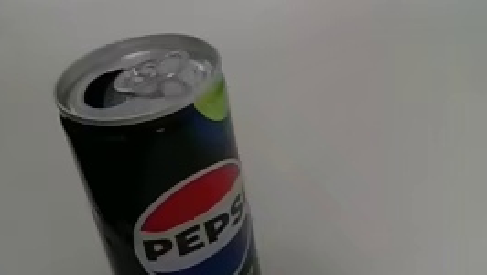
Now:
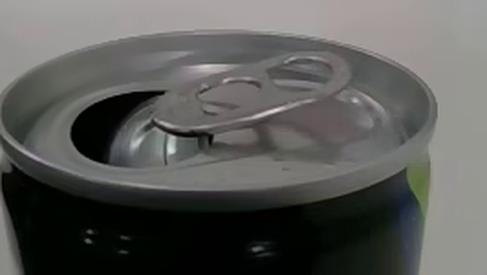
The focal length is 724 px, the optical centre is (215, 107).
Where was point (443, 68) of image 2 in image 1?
[367, 14]
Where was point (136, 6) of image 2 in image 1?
out of view
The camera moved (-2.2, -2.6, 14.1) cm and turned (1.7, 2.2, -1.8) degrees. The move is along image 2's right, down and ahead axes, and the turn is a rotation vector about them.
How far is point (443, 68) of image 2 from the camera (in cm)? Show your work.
Match in image 1: (367, 14)
Lens distortion: small
Corrected for the turn = (367, 14) rotated by (-1.7, -2.2, 1.8) degrees = (340, 41)
Disparity in x = 340 - 443 = -103 px
Pixels from centre = 340 - 215 = 125 px
Depth = (focal length · move right - pixels from centre · move ahead) / disparity = (724 · (-2.2) - 125 · 14.1) / (-103) = (-1592.8 - 1762.5) / (-103) = -3355.3 / (-103) = 32.6 cm
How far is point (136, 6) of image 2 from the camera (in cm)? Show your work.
Match in image 1: out of view, so can't triangulate
Estimated depth ≈ 43.2 cm
